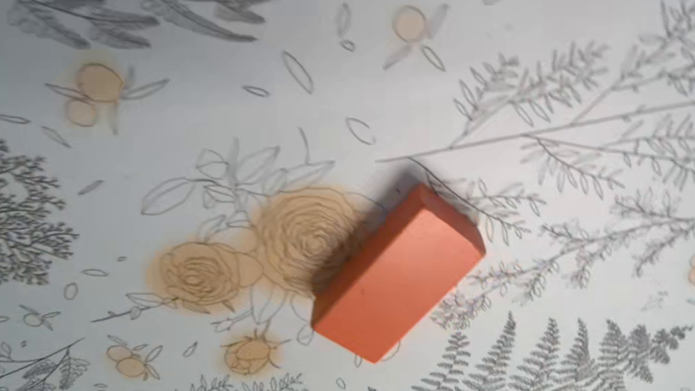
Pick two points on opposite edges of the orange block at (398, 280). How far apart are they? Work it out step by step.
Physical size ≈ 3.2 cm
Opposite edges: (363, 246), (429, 311)
Size in pixels = √((429 - 363)² + (311 - 246)²) = 93 px
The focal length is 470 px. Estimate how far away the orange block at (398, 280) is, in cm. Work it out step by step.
Distance = focal length · physical size / size in pixels = 470 · 3.2 / 93 = 16.2 cm
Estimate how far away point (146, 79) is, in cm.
13.3
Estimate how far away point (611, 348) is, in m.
0.204
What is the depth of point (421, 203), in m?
0.147
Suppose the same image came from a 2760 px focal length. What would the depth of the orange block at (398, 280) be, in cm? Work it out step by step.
Distance = focal length · physical size / size in pixels = 2760 · 3.2 / 93 = 95.0 cm
